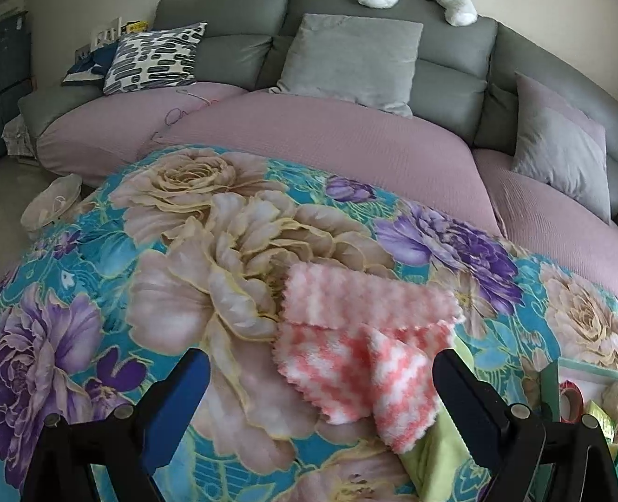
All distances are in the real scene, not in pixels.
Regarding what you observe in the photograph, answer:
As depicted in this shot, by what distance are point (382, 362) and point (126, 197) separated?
1.191ft

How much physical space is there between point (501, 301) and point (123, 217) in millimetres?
455

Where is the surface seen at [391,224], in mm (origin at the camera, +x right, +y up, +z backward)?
(102, 33, -341)

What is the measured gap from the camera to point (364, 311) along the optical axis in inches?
8.75

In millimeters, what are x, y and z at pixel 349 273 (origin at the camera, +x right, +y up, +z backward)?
(36, -20, -250)

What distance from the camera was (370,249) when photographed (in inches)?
12.10

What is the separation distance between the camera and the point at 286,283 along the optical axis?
0.243m

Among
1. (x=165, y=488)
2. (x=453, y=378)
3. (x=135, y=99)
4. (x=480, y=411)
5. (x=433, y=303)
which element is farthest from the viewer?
(x=135, y=99)

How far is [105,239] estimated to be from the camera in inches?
10.44

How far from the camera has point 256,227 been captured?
12.08 inches

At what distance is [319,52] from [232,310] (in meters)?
0.805

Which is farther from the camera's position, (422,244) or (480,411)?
(422,244)

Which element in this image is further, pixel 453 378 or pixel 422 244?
pixel 422 244

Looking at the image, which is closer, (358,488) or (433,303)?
(358,488)

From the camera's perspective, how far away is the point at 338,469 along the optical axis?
0.499 ft

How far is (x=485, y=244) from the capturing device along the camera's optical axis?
1.117ft

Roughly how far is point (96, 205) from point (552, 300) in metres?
0.634

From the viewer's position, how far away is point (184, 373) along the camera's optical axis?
0.087m

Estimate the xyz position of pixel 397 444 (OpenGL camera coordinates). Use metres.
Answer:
(0.059, -0.129, -0.153)

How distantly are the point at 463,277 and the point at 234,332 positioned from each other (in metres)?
0.249

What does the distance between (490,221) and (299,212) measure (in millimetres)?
341

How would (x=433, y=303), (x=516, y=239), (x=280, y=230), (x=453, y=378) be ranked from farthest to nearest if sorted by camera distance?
1. (x=516, y=239)
2. (x=280, y=230)
3. (x=433, y=303)
4. (x=453, y=378)

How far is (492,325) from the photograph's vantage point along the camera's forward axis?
0.245 meters
